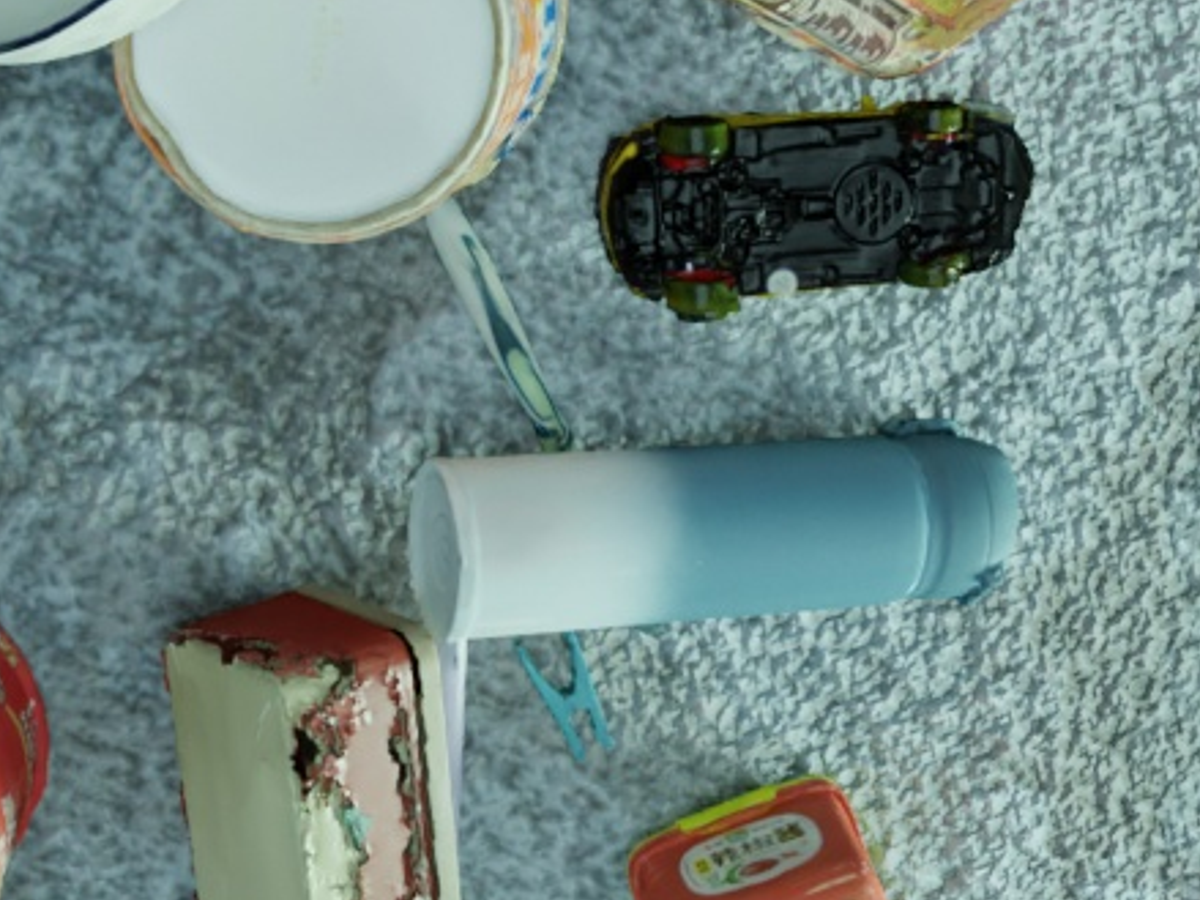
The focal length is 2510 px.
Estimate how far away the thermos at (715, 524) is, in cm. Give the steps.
Edge pixels: (407, 551), (1019, 516)
Physical size across the view ≈ 21.9 cm
Size in the image = √((1019 - 407)² + (551 - 516)²) = 613 px
Depth = focal length × physical size / size in the image = 2510 × 21.9 / 613 = 89.7 cm
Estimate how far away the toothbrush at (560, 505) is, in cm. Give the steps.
Edge pixels: (449, 201), (446, 650)
Physical size across the view ≈ 16.2 cm
Size in the image = √((449 - 446)² + (650 - 201)²) = 449 px
Depth = focal length × physical size / size in the image = 2510 × 16.2 / 449 = 90.6 cm
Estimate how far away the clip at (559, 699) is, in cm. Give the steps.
Edge pixels: (563, 634), (610, 750)
Physical size across the view ≈ 4.7 cm
Size in the image = √((610 - 563)² + (750 - 634)²) = 125 px
Depth = focal length × physical size / size in the image = 2510 × 4.7 / 125 = 94.4 cm
